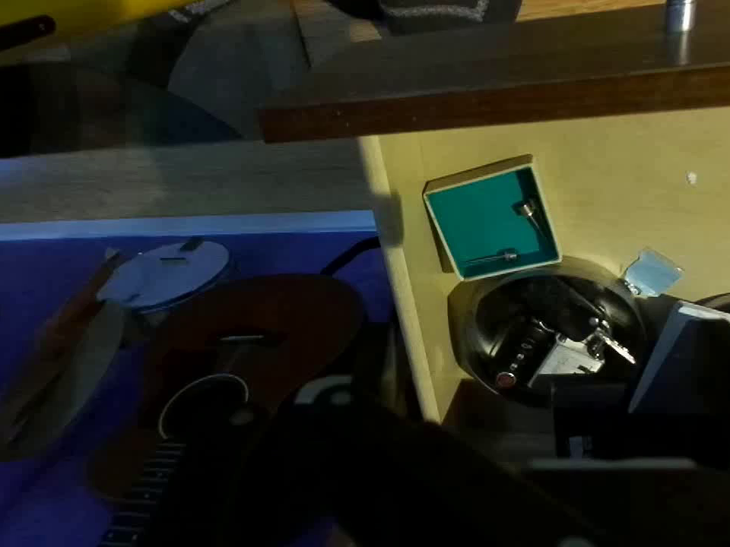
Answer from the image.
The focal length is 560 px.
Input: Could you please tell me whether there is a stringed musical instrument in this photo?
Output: Yes, there is one on the left side of the photo.
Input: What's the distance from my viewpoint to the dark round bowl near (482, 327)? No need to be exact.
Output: Roughly 42 cm.
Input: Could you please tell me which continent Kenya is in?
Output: Kenya is in Africa.
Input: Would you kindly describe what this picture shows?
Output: A dimly lit view from above shows an open drawer with a small square box and a dark round bowl of small items, beside a guitar resting on a blue-purple surface.
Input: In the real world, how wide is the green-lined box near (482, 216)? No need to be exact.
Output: Roughly 7 cm.
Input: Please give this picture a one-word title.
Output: Drawer
